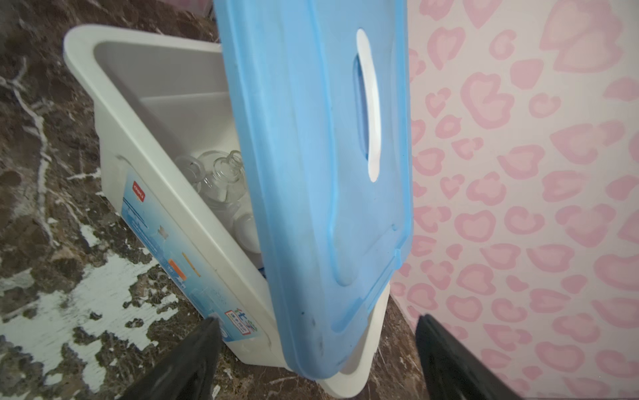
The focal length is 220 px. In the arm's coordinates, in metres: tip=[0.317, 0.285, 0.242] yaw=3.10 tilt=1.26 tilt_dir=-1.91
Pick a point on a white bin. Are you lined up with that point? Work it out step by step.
White bin: at (140, 72)
Where the gripper would land if lowered vertically: (161, 370)
Gap right in the picture: about -0.126 m
Gap up in the picture: about 0.188 m
Picture right, in the arm's axes = (cos(yaw), sin(yaw)) = (cos(3.10), sin(3.10)) = (-0.999, 0.042)
Picture up, in the arm's axes = (-sin(yaw), cos(yaw)) = (-0.042, -0.999)
Move = gap right * picture right + gap up * picture up = -0.126 * (-0.999, 0.042) + 0.188 * (-0.042, -0.999) = (0.118, -0.193) m
New position = tip + move = (0.317, 0.285) + (0.118, -0.193) = (0.435, 0.092) m
Distance to move = sqrt(0.118^2 + (-0.193)^2) = 0.226 m
Lined up (within 0.02 m)? 0.226 >= 0.02, so no
